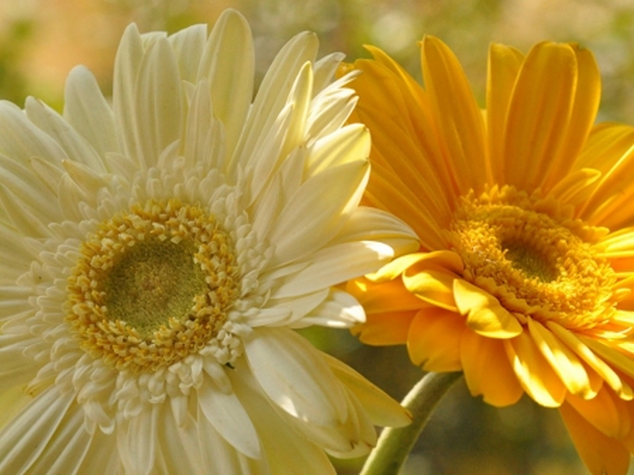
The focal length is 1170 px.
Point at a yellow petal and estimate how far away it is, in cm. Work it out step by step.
Location: (455, 114)
Endpoints: (431, 37), (478, 188)
Size in the image = sqrt((478 - 431)^2 + (188 - 37)^2) = 158 px
Real size ≈ 2.5 cm
Depth = focal length * real size / size in the image = 1170 * 2.5 / 158 = 18.5 cm
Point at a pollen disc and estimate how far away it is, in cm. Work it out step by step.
Location: (152, 285)
Endpoints: (83, 348), (219, 224)
Size in the image = sqrt((219 - 83)^2 + (348 - 224)^2) = 184 px
Real size ≈ 2.8 cm
Depth = focal length * real size / size in the image = 1170 * 2.8 / 184 = 17.8 cm
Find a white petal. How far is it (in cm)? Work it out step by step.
Location: (230, 72)
Endpoints: (228, 10), (231, 154)
Size in the image = sqrt((231 - 228)^2 + (154 - 10)^2) = 144 px
Real size ≈ 2.1 cm
Depth = focal length * real size / size in the image = 1170 * 2.1 / 144 = 17.1 cm
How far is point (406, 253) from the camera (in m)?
0.155
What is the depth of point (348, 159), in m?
0.155
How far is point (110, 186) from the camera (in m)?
0.176
